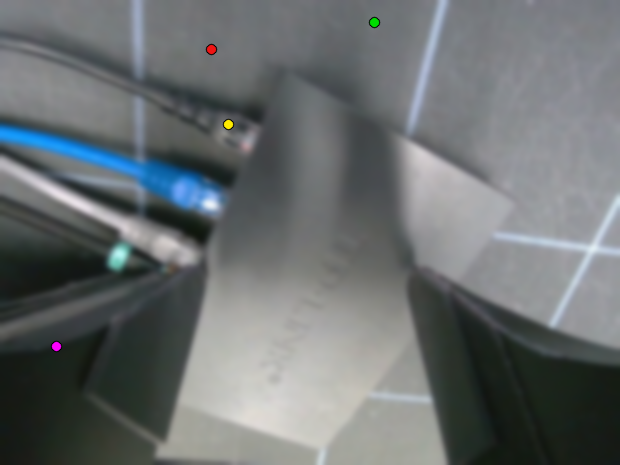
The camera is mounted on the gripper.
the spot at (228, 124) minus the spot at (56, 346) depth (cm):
7
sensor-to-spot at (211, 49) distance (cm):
14
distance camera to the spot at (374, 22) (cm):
14
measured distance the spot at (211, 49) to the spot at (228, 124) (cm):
3
